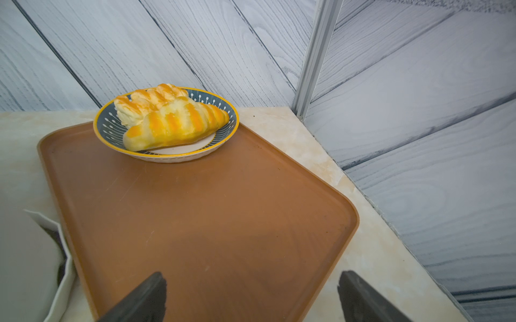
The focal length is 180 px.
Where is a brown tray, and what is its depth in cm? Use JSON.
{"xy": [210, 209], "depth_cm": 21.5}
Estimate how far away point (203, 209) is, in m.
0.214
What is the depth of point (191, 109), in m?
0.254
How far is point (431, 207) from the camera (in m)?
0.248
